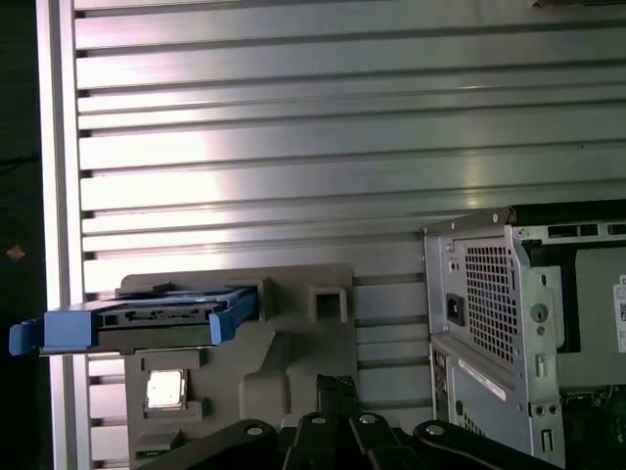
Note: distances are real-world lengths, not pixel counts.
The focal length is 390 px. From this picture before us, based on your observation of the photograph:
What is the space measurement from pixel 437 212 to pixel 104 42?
364 mm

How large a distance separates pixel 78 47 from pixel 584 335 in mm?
478

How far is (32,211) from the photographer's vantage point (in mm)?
1194

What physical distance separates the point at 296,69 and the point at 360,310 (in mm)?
240

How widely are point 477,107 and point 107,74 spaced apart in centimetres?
36.2

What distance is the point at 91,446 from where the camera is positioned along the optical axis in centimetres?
36.3

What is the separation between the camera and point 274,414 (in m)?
0.220

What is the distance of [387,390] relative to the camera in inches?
14.30

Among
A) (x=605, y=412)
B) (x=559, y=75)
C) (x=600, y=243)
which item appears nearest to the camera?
(x=600, y=243)

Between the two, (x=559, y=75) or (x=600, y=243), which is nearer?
(x=600, y=243)

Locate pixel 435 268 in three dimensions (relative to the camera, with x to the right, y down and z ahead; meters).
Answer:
(0.113, 0.027, 0.356)

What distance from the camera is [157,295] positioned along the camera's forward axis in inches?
12.49

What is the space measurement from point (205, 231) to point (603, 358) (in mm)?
314

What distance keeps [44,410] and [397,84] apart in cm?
138.1

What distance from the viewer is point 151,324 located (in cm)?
21.4

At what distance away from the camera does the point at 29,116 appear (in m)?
1.218

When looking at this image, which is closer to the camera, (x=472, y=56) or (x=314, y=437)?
(x=314, y=437)

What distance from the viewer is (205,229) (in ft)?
1.210

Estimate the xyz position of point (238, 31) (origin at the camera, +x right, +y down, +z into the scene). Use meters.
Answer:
(-0.073, -0.202, 0.374)

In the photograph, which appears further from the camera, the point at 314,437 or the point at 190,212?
the point at 190,212

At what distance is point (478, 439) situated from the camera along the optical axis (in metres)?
0.105

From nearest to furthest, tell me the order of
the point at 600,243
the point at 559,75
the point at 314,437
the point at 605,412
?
1. the point at 314,437
2. the point at 600,243
3. the point at 605,412
4. the point at 559,75

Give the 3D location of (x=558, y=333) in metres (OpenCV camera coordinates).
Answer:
(0.127, 0.048, 0.197)
